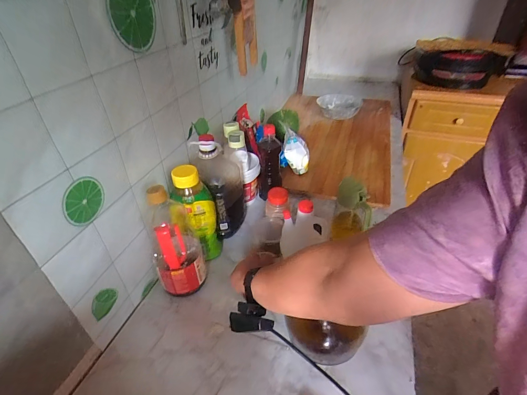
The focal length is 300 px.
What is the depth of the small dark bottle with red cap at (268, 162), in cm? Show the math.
Endpoints: (265, 124), (265, 200)
True size ≈ 22.4 cm
Size in the image = 200 - 124 = 76 px
Distance from the camera = focal length · true size / size in the image = 300 · 22.4 / 76 = 88.4 cm
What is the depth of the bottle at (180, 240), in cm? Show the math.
Endpoints: (159, 184), (187, 295)
True size ≈ 23.6 cm
Size in the image = √((187 - 159)² + (295 - 184)²) = 114 px
Distance from the camera = focal length · true size / size in the image = 300 · 23.6 / 114 = 62.1 cm
